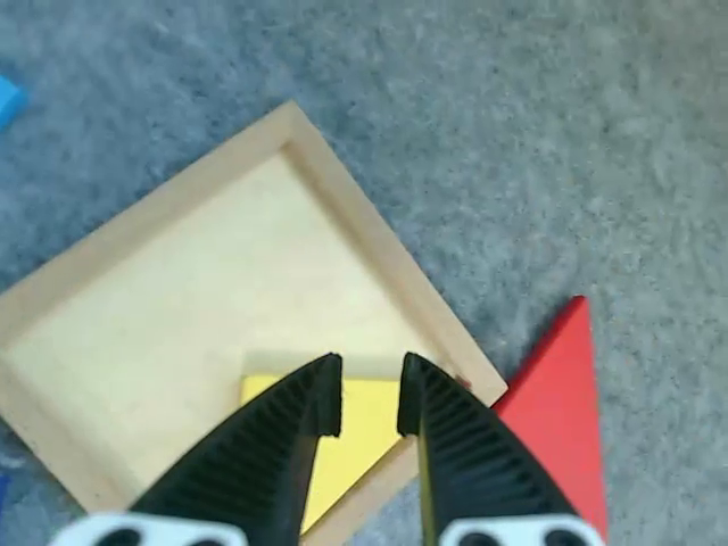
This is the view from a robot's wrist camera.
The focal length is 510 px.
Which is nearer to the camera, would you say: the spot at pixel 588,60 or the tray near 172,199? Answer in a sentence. Of the spot at pixel 588,60 and the tray near 172,199, the camera is closer to the tray near 172,199.
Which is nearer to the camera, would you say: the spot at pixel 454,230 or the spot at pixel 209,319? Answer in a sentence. Of the spot at pixel 454,230 and the spot at pixel 209,319, the camera is closer to the spot at pixel 209,319.
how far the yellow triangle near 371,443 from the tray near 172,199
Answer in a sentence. The tray near 172,199 lies at a distance from the yellow triangle near 371,443 of about 0.098 m.
